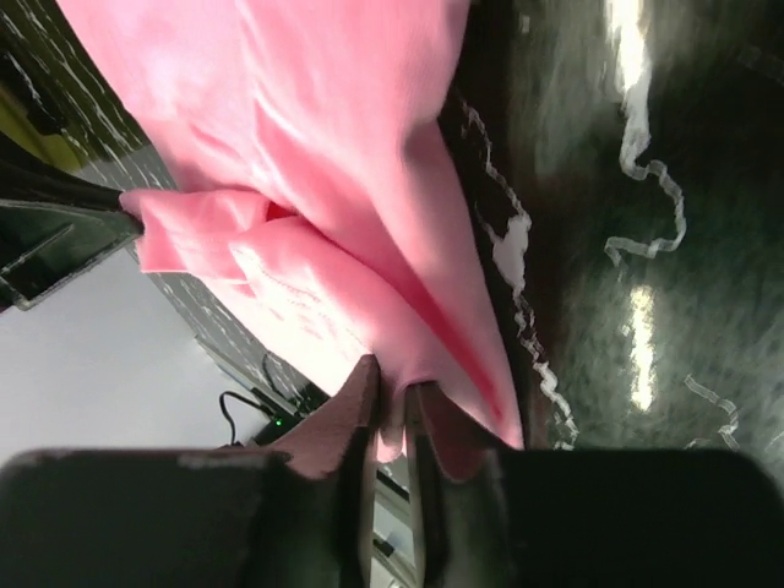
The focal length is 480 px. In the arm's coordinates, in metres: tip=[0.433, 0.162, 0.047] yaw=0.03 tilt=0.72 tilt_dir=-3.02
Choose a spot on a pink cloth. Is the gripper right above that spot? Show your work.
Pink cloth: pixel (287, 113)
Where the gripper would land: (463, 288)
Offset right in the image ≈ -0.050 m
Offset up in the image ≈ 0.057 m
Image right, in the arm's axes = (cos(yaw), sin(yaw)) = (cos(0.03), sin(0.03)) = (1.000, 0.030)
Image up, in the arm's axes = (-sin(yaw), cos(yaw)) = (-0.030, 1.000)
Move = offset right · image right + offset up · image up = -0.050 · (1.000, 0.030) + 0.057 · (-0.030, 1.000) = (-0.052, 0.056) m
Target = tip + move = (0.433, 0.162) + (-0.052, 0.056) = (0.381, 0.218) m
Length of the move = √((-0.052)² + 0.056²) = 0.076 m
Lined up (within 0.02 m)? 0.076 ≥ 0.02, so no
